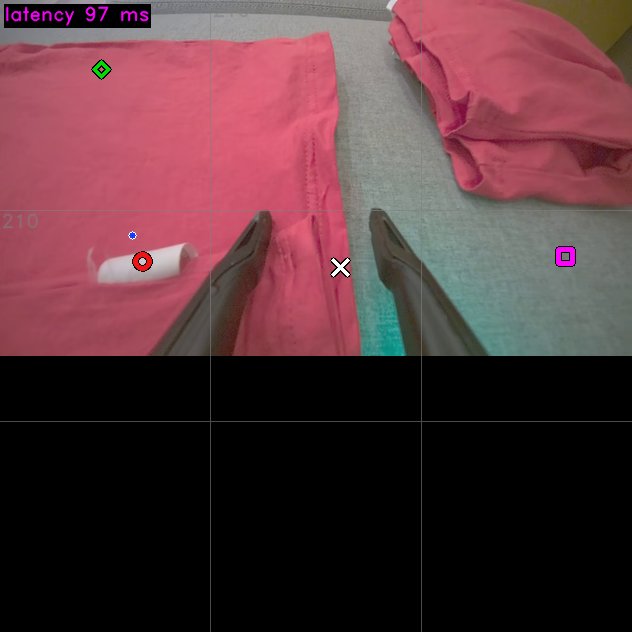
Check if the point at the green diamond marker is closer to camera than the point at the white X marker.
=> No
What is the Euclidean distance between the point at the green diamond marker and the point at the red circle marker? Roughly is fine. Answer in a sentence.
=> I'd say 0.15 m.
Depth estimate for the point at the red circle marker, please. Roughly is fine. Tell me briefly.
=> Estimated at 0.08 m.
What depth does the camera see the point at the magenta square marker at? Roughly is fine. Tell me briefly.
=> Looks like 0.11 m.
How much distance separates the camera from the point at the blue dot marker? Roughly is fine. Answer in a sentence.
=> The depth is 0.10 m.
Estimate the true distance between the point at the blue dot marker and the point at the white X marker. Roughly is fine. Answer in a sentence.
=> The distance is about 0.09 m.
